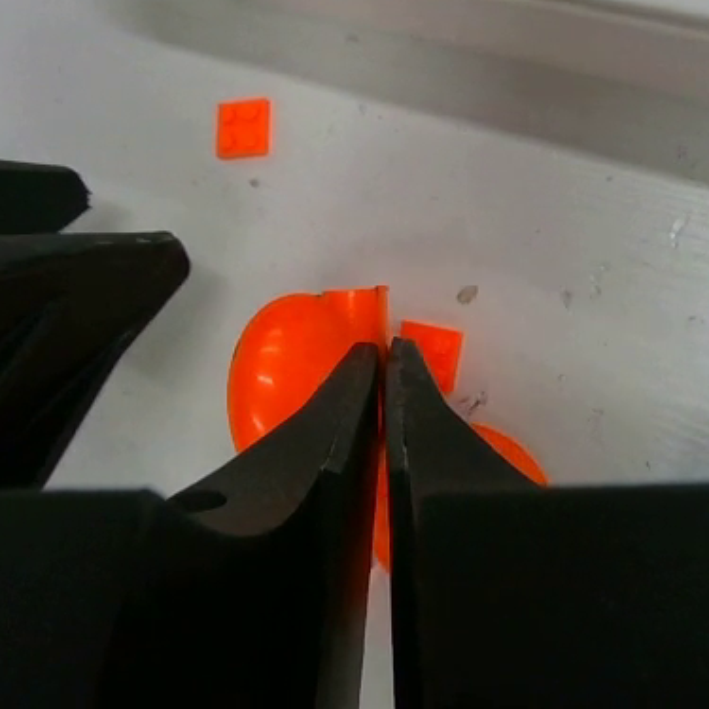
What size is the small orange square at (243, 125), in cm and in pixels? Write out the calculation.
Real size ≈ 1.7 cm
Edges: (243, 101), (243, 157)
Size in the image = 157 - 101 = 56 px
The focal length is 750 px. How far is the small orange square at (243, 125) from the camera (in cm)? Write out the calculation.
Distance = focal length * real size / size in the image = 750 * 1.7 / 56 = 22.8 cm
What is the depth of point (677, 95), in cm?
17.2
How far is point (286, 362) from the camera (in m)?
0.16
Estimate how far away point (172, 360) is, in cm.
21.4
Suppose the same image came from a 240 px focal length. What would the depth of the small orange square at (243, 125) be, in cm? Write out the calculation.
Distance = focal length * real size / size in the image = 240 * 1.7 / 56 = 7.3 cm
